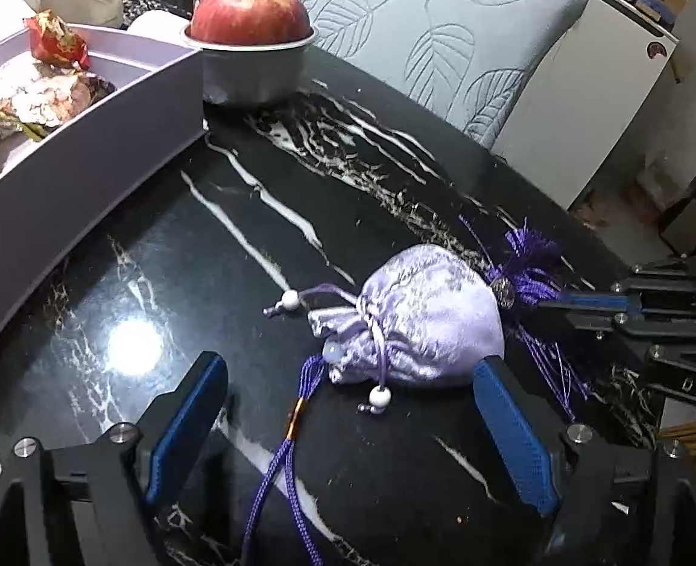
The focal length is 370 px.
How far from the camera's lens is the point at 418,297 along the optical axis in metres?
0.134

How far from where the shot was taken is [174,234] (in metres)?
0.163

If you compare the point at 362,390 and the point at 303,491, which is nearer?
the point at 303,491

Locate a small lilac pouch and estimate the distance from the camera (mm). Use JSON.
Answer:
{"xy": [427, 325], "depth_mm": 128}

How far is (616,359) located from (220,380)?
0.701 feet

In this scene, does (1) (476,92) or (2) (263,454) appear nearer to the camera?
(2) (263,454)

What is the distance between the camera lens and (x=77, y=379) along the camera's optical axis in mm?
114

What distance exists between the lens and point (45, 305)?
125 mm

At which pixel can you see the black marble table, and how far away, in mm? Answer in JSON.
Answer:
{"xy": [289, 186], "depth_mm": 196}

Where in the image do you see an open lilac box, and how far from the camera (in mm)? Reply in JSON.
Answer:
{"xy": [47, 186], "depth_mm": 114}

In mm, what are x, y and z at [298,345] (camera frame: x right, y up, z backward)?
(-20, -25, -147)

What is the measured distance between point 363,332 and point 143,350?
87 mm

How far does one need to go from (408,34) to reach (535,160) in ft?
4.228

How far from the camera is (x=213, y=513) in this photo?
10.3 cm

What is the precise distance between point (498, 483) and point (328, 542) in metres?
0.072

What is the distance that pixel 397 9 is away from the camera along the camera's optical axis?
36.4cm

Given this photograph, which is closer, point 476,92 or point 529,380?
point 529,380

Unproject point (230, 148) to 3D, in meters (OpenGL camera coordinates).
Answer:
(-0.072, 0.081, -0.205)

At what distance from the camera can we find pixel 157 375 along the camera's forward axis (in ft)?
0.412

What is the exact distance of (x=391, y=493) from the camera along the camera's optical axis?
121 mm

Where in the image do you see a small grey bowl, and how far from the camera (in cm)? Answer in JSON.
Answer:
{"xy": [253, 72], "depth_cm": 19.4}

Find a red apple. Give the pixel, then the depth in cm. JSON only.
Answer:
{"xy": [249, 14], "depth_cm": 16.8}
